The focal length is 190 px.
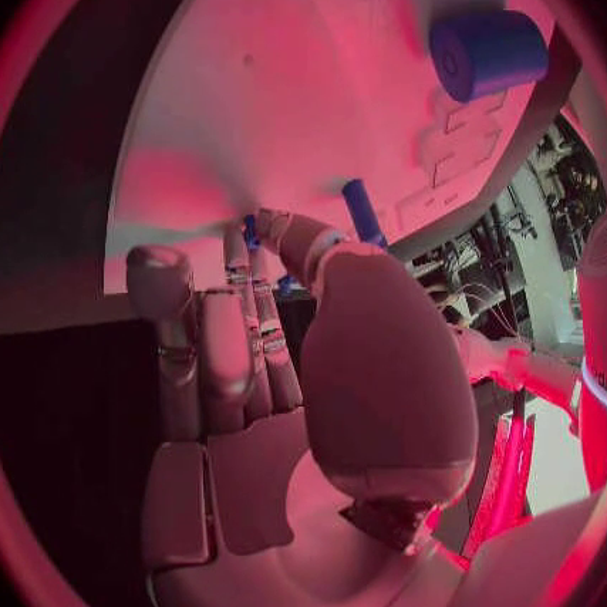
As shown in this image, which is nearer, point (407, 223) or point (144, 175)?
point (144, 175)

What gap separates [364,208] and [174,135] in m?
0.110

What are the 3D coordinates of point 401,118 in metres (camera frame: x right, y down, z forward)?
(0.060, -0.091, 0.087)

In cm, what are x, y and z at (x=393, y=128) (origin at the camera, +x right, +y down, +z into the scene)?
(5.6, -8.8, 9.3)

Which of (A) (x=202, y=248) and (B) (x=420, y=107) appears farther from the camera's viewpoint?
(A) (x=202, y=248)

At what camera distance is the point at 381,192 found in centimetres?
16.0

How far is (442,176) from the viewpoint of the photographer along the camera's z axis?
0.126m

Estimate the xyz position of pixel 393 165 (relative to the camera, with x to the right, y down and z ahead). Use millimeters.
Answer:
(72, -88, 128)

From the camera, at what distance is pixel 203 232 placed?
4.76 inches

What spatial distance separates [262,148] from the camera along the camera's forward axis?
83 millimetres

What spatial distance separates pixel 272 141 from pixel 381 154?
81 mm

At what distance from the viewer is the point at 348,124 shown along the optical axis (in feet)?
0.280

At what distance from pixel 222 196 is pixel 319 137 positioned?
0.202 feet

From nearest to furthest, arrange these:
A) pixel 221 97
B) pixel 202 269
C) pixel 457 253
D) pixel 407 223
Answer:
1. pixel 221 97
2. pixel 202 269
3. pixel 407 223
4. pixel 457 253

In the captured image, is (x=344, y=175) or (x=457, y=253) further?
(x=457, y=253)

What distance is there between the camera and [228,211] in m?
0.113

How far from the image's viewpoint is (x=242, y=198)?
0.109 m

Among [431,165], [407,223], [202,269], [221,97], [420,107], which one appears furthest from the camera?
[407,223]

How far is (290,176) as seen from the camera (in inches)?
4.29

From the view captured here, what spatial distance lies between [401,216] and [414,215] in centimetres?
2.9

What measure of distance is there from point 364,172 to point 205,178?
0.110m

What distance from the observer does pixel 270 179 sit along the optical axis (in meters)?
0.105

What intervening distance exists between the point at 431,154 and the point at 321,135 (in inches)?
3.70
